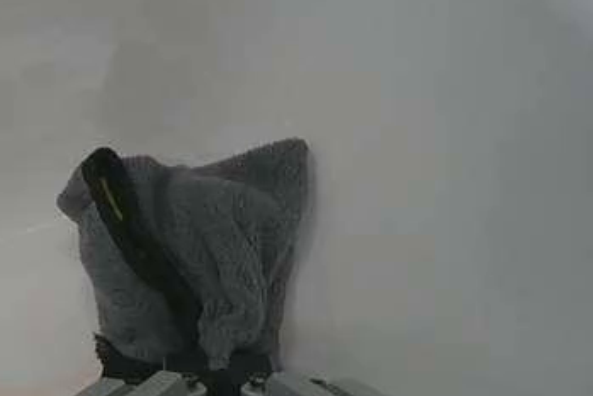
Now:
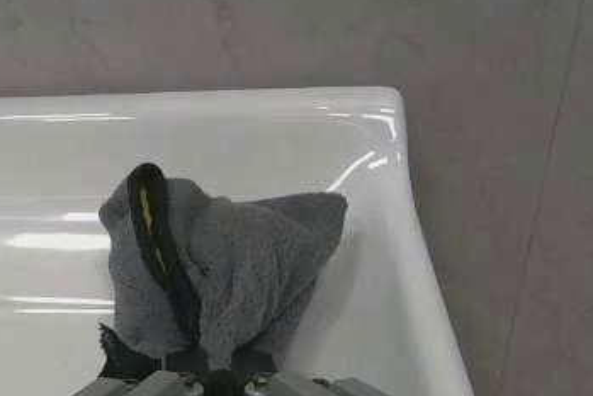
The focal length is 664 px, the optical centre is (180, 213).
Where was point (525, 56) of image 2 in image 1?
out of view
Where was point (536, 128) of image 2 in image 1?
out of view
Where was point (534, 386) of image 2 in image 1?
out of view
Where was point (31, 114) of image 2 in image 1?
out of view
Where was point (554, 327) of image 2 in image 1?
out of view
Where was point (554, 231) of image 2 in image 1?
out of view
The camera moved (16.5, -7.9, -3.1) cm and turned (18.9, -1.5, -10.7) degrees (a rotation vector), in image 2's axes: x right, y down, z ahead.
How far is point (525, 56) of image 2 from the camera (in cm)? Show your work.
Same point in image 1: out of view, so can't triangulate
Depth ≈ 29.9 cm
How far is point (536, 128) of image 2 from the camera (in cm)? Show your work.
Same point in image 1: out of view, so can't triangulate
Depth ≈ 31.7 cm
